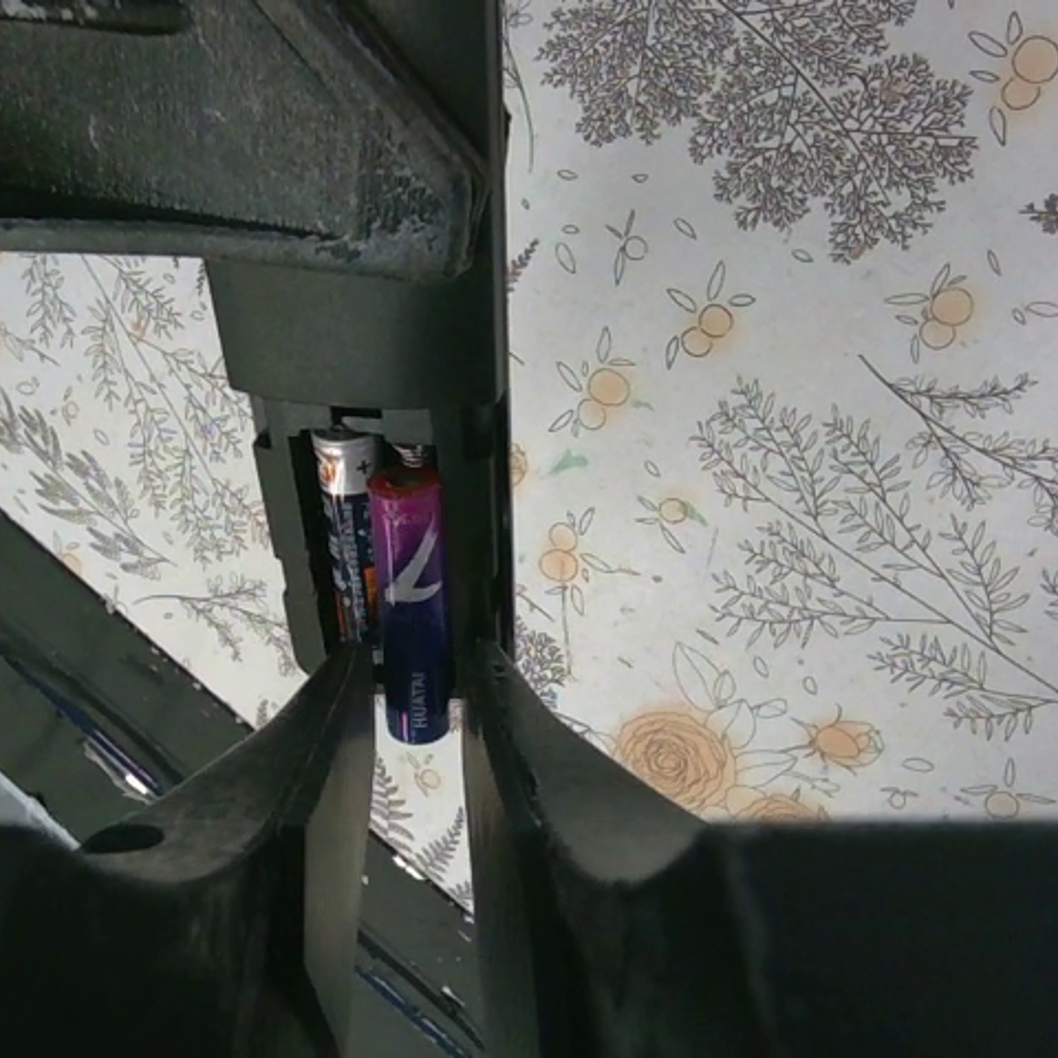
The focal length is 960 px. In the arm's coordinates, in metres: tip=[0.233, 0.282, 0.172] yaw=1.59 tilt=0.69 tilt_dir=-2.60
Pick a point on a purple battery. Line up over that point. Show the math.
Purple battery: at (408, 512)
Where the gripper would land: (416, 657)
Gap right in the image ≈ 0.003 m
Gap up in the image ≈ 0.026 m
Image right, in the arm's axes = (cos(yaw), sin(yaw)) = (cos(1.59), sin(1.59)) = (-0.019, 1.000)
Image up, in the arm's axes = (-sin(yaw), cos(yaw)) = (-1.000, -0.019)
Move = gap right × image right + gap up × image up = 0.003 × (-0.019, 1.000) + 0.026 × (-1.000, -0.019) = (-0.026, 0.003) m
New position = tip + move = (0.233, 0.282) + (-0.026, 0.003) = (0.207, 0.285) m
Distance to move = √((-0.026)² + 0.003²) = 0.026 m
Lined up to begin with (within 0.02 m)? 0.026 ≥ 0.02, so no
